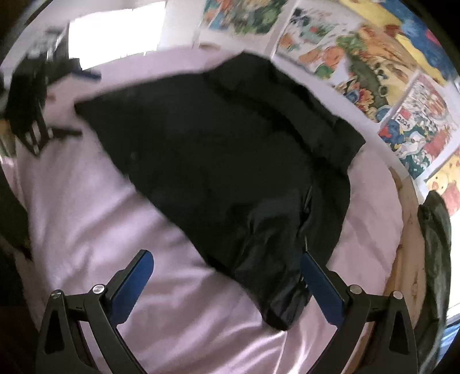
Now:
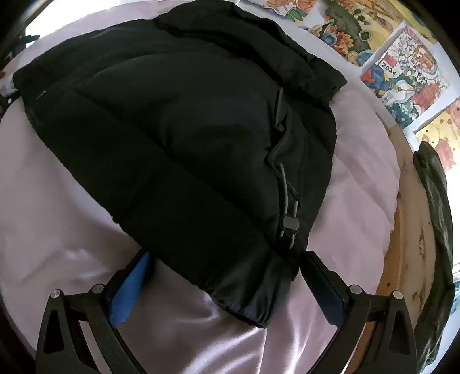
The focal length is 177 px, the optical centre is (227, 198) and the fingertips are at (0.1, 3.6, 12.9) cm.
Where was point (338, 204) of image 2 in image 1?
[340, 261]
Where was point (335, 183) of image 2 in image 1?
[341, 243]
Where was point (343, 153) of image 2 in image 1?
[352, 216]
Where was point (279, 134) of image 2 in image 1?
[306, 215]
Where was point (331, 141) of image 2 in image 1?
[344, 208]
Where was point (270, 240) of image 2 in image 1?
[295, 282]
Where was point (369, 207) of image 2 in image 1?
[366, 262]
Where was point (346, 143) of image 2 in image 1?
[357, 207]
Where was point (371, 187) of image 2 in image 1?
[372, 244]
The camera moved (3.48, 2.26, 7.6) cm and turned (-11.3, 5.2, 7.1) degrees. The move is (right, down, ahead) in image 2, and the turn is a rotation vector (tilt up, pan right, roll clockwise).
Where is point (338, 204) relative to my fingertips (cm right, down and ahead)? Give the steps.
Match in image 1: (340, 261)
Lens distortion: too large to triangulate
Depth by eye ~ 19.4 cm
Right of the camera ~ 14.2 cm
Down from the camera ~ 0.7 cm
From the fingertips = (right, down, depth) - fingertips = (14.2, 0.7, 19.4) - (0.1, 3.6, 12.9) = (14.1, -2.9, 6.5) cm
Between the fingers? no
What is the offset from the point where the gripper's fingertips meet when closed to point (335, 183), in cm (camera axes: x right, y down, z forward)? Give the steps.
Match in image 1: (341, 243)
Lens distortion: too large to triangulate
Depth by eye ~ 20.7 cm
Right of the camera ~ 14.6 cm
Down from the camera ~ -2.1 cm
From the fingertips = (right, down, depth) - fingertips = (14.6, -2.1, 20.7) - (0.1, 3.6, 12.9) = (14.5, -5.7, 7.8) cm
Between the fingers? no
